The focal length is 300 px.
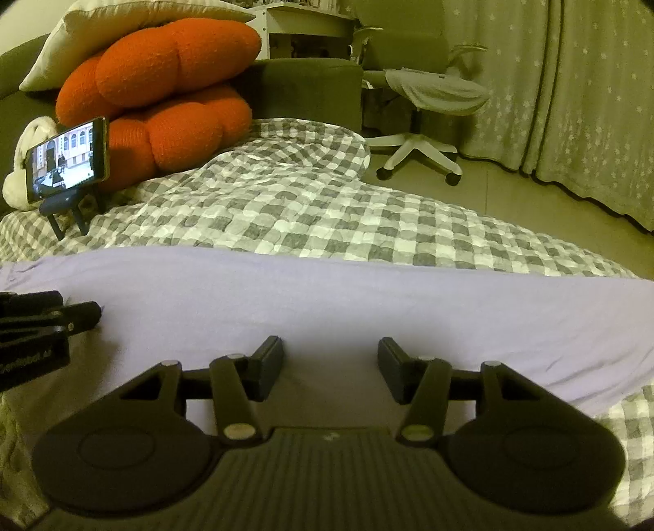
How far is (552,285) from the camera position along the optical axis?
0.202 metres

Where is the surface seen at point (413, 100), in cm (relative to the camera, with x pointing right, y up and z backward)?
(31.7, 63.5, -97.0)

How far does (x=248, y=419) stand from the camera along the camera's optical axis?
0.061m

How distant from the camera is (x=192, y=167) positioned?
1.280ft

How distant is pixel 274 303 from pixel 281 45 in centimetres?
155.7

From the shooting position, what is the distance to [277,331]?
17.2 cm

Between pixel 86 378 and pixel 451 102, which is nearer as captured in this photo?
pixel 86 378

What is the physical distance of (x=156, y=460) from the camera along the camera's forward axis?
0.043 metres

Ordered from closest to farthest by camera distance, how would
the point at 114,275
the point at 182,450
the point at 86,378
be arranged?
the point at 182,450, the point at 86,378, the point at 114,275

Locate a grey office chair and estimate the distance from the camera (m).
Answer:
(433, 94), 0.961 m

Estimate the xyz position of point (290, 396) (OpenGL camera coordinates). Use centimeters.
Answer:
(-1.9, -6.2, -14.3)

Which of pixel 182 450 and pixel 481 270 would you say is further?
pixel 481 270

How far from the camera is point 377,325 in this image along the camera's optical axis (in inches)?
6.97

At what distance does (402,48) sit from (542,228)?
1035 millimetres

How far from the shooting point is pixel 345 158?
1.620 ft

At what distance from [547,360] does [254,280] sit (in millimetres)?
203

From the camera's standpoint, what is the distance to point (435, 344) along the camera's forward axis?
6.57 inches

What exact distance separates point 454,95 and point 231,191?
3.524 ft

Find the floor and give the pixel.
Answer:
[531, 204]
